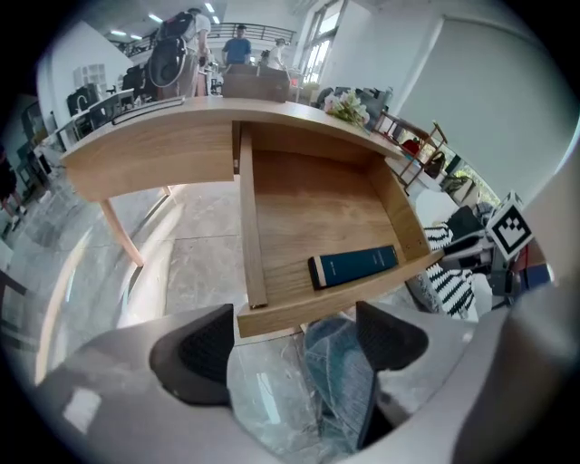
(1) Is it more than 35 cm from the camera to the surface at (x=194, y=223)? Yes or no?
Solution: Yes
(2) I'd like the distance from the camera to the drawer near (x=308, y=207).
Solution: 23.0 cm
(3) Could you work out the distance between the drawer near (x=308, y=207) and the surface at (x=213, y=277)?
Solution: 40.1 cm
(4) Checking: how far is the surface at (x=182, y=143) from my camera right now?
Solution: 15.4 cm
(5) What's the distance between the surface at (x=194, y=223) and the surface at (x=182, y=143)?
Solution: 45.2 cm
